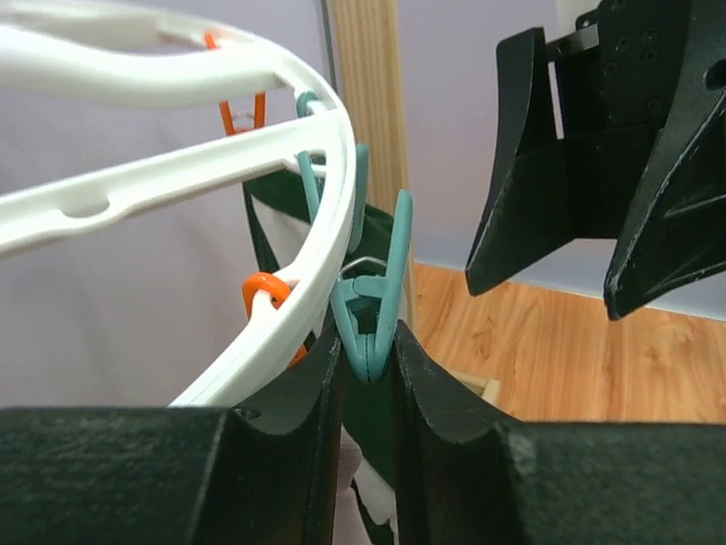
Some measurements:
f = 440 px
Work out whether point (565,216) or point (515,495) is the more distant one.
point (565,216)

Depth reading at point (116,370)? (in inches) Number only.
17.0

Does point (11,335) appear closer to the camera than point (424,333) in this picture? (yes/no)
yes

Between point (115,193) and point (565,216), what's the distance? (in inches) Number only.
7.3

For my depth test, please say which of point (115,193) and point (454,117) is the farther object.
point (454,117)

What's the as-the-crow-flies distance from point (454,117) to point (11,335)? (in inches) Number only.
24.1

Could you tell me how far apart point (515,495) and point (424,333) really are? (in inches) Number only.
25.5

